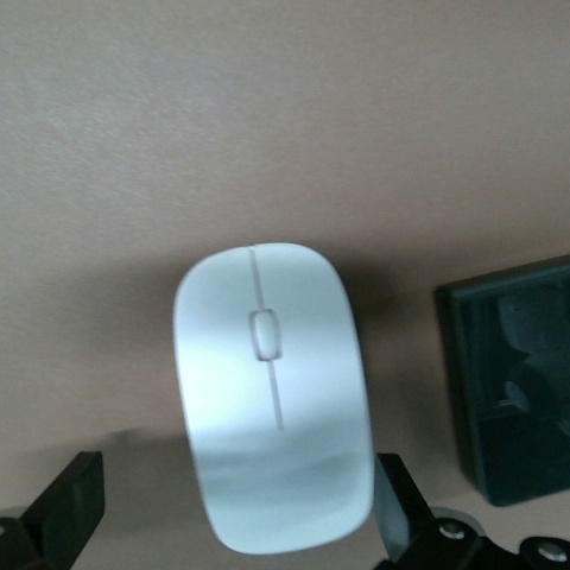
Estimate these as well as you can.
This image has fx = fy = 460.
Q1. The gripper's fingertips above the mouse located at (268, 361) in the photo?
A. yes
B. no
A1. B.

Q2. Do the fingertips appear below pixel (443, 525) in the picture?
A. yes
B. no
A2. B.

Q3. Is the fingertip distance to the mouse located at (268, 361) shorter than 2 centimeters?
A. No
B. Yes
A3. A.

